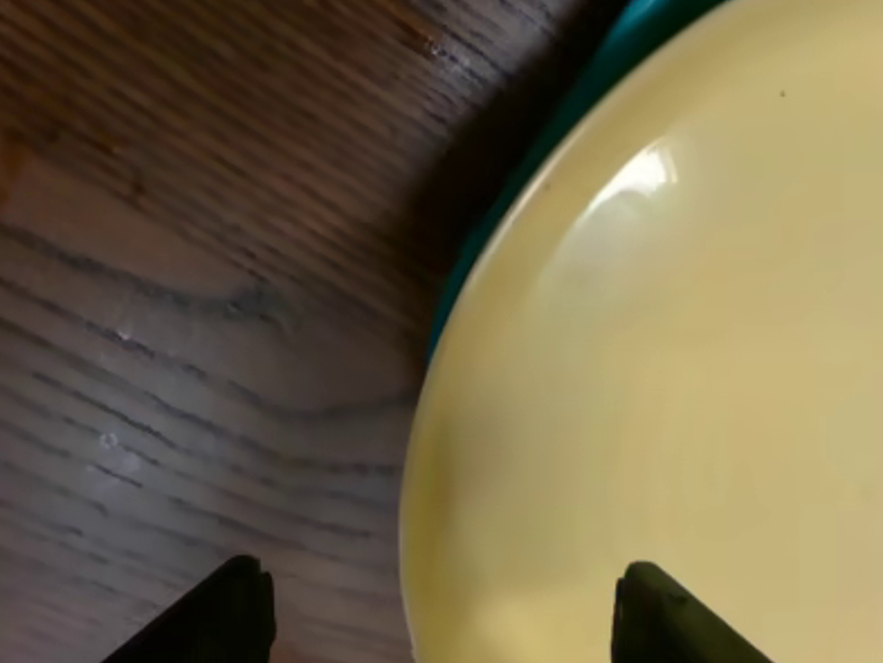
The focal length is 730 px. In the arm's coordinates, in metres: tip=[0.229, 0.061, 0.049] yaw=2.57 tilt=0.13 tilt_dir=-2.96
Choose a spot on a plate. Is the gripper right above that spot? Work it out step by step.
Plate: at (816, 268)
Going straight down, the gripper lands at: (412, 400)
Gap right in the image ≈ 0.075 m
Gap up in the image ≈ 0.030 m
Image right, in the arm's axes = (cos(yaw), sin(yaw)) = (cos(2.57), sin(2.57)) = (-0.841, 0.541)
Image up, in the arm's axes = (-sin(yaw), cos(yaw)) = (-0.541, -0.841)
Move = gap right · image right + gap up · image up = 0.075 · (-0.841, 0.541) + 0.030 · (-0.541, -0.841) = (-0.079, 0.015) m
Goal = tip + move = (0.229, 0.061) + (-0.079, 0.015) = (0.150, 0.076) m
Length of the move = √((-0.079)² + 0.015²) = 0.080 m
Lined up (within 0.02 m)? 0.080 ≥ 0.02, so no
